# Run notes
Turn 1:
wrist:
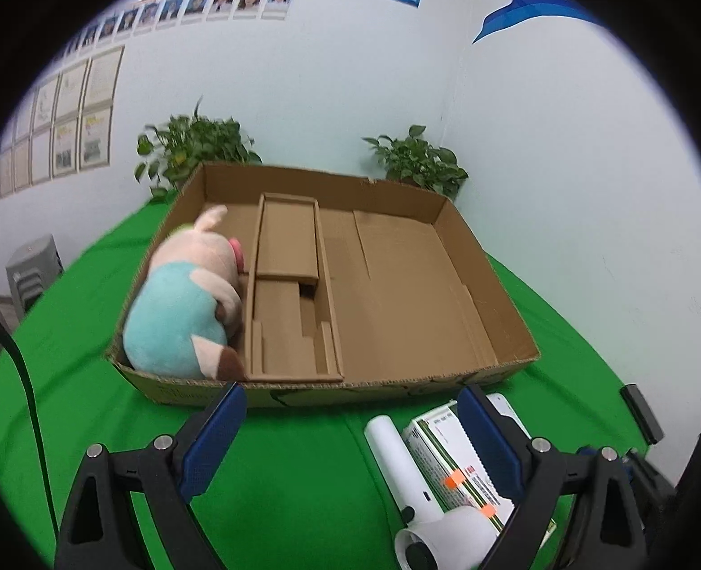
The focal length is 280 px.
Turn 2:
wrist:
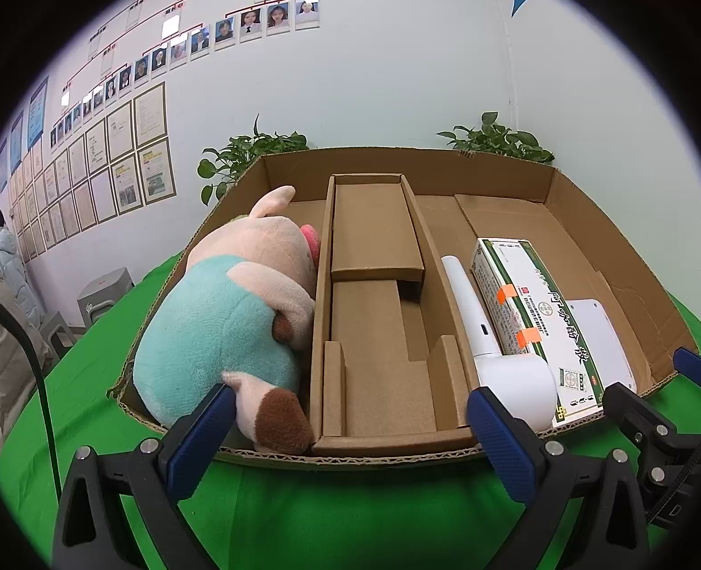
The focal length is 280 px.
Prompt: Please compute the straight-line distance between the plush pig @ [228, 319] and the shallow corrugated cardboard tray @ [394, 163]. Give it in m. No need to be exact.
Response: 0.31 metres.

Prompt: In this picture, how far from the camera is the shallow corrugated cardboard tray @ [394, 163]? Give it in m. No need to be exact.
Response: 0.34 metres.

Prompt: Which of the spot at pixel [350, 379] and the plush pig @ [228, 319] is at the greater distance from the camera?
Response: The spot at pixel [350, 379].

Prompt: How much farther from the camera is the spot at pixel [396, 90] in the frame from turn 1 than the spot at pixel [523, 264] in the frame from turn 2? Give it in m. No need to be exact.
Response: 0.82 metres.

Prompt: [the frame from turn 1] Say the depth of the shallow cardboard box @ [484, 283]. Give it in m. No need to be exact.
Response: 0.39 metres.

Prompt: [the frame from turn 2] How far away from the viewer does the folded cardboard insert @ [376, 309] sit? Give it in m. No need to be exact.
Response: 0.19 metres.

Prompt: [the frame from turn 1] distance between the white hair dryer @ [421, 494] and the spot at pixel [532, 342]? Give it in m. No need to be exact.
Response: 0.25 metres.

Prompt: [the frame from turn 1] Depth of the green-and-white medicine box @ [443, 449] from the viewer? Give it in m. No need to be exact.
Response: 0.20 metres.

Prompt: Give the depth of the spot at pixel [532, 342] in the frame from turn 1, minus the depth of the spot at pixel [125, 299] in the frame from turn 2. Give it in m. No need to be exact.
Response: -0.09 metres.

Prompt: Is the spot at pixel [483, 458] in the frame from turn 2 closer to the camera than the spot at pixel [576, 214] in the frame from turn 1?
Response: Yes.

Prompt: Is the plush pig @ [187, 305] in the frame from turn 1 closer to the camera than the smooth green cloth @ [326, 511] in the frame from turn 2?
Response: No.

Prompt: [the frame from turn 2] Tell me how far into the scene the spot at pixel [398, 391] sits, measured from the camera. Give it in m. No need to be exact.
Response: 0.14 metres.

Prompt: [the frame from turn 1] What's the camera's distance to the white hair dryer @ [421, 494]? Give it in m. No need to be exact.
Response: 0.15 metres.

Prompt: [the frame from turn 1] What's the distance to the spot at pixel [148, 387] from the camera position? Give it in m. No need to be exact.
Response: 0.17 metres.

